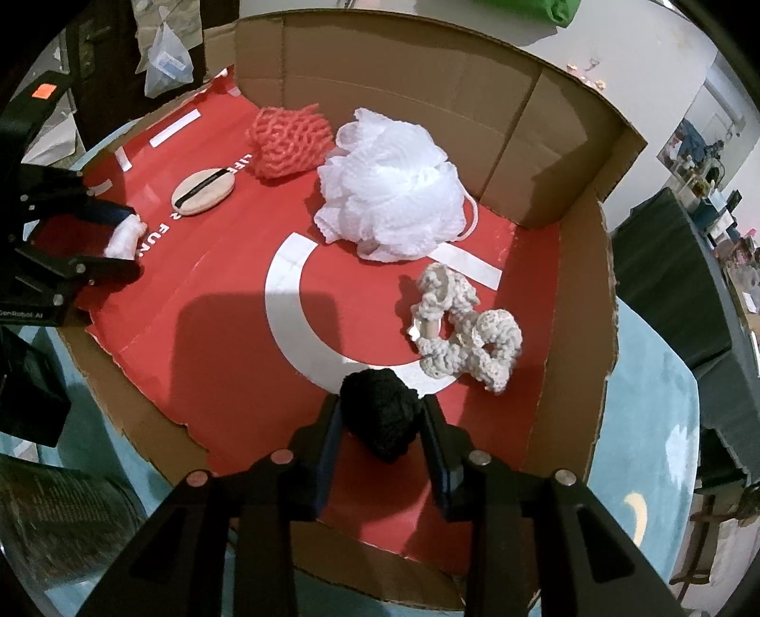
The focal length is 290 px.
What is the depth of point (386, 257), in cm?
16.1
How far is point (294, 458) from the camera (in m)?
0.073
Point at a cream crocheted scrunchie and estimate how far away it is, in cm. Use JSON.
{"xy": [463, 332], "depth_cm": 14.5}
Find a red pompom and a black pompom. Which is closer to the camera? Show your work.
Red pompom: pixel (287, 140), depth: about 15.6 cm
Black pompom: pixel (380, 415), depth: about 10.2 cm
Comparison: 10.2 < 15.6
Closer to the camera: black pompom
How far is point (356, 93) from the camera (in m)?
0.179
